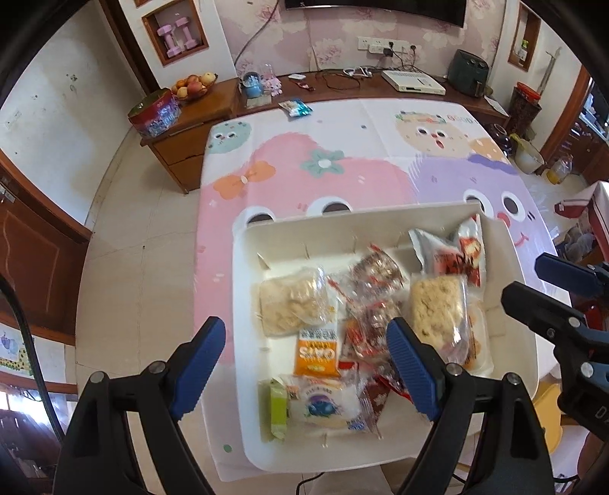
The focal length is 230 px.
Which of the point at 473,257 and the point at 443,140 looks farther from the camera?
the point at 443,140

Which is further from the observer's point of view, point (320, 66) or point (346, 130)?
point (320, 66)

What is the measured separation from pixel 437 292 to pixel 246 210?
0.28 meters

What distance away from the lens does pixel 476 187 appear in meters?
0.32

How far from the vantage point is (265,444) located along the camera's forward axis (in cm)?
18.2

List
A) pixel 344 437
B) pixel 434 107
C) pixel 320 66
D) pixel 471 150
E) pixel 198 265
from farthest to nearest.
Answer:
1. pixel 320 66
2. pixel 434 107
3. pixel 471 150
4. pixel 198 265
5. pixel 344 437

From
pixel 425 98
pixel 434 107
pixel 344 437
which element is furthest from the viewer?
pixel 425 98

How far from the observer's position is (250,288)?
250 millimetres

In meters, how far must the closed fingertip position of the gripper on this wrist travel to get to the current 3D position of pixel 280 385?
0.13

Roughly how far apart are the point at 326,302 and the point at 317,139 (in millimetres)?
307

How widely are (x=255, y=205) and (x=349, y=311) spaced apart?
211mm

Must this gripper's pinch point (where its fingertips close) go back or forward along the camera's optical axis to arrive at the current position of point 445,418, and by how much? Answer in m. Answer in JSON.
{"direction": "back", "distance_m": 0.082}

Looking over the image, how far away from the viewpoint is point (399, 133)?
0.39 meters

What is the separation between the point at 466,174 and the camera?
334mm

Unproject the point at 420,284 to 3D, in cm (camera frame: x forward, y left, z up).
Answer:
(21.8, -12.0, -2.7)

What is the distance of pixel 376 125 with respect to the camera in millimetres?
398

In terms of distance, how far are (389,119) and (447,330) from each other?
422 mm

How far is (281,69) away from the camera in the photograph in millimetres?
1063

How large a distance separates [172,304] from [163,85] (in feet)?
4.02

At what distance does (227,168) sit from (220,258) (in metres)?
0.18

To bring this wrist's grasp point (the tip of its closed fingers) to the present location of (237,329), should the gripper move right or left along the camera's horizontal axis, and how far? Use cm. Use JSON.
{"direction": "left", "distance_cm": 5.9}

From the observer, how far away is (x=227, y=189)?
0.37 meters

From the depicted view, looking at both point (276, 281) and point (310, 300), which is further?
point (276, 281)

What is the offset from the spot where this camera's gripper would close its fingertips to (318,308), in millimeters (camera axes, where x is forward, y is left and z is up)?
(100, -16, -15)

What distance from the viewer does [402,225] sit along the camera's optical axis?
24.5 centimetres

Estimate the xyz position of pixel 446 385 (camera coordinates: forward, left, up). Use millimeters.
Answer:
(64, -52, -46)

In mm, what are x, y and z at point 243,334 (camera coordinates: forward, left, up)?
(207, 56, -72)
